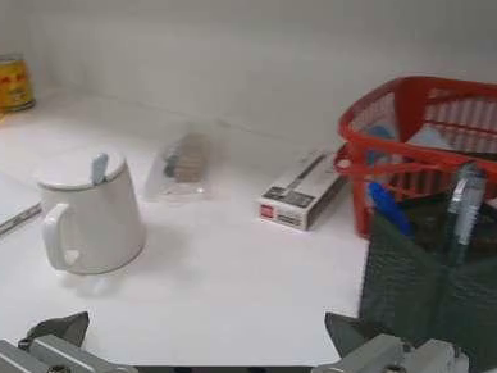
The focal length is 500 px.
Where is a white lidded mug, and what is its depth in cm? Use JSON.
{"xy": [90, 223], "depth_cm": 44.3}
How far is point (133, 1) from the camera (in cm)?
75.3
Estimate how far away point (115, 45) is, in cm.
82.4
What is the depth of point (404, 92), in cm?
52.0
